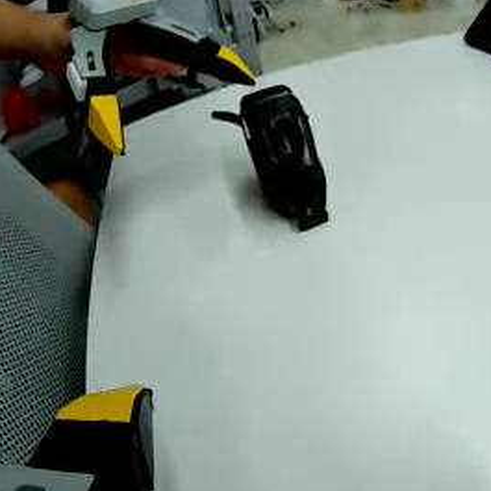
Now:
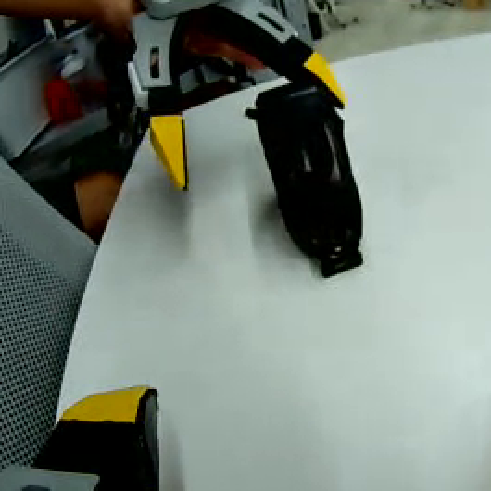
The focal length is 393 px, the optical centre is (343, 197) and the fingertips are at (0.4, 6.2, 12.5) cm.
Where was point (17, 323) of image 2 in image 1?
[30, 303]
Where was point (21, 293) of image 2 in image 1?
[32, 277]
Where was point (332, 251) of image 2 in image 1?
[306, 213]
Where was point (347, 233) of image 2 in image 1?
[316, 201]
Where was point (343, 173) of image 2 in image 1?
[312, 157]
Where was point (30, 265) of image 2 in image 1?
[39, 252]
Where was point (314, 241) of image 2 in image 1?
[291, 208]
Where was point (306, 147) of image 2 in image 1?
[287, 135]
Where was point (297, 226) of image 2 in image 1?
[277, 198]
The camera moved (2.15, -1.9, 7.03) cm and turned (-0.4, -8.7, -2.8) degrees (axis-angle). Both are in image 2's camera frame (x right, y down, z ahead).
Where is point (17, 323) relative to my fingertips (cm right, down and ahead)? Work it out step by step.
Same point in image 1: (30, 303)
Lens distortion: too large to triangulate
Depth: about 19.6 cm
Right of the camera: about -23.1 cm
Down from the camera: about 8.9 cm
From the fingertips = (right, down, depth) - fingertips = (-23.1, 8.9, 19.6) - (0.4, 6.2, 12.5) = (-23.5, 2.7, 7.1) cm
Would the fingertips close on that exact spot? no
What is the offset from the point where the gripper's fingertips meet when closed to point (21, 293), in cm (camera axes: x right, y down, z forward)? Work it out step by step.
Same point in image 1: (32, 277)
Lens distortion: too large to triangulate
Depth: about 21.2 cm
Right of the camera: about -23.9 cm
Down from the camera: about 7.2 cm
From the fingertips = (right, down, depth) - fingertips = (-23.9, 7.2, 21.2) - (0.4, 6.2, 12.5) = (-24.3, 1.0, 8.7) cm
Would the fingertips close on that exact spot? no
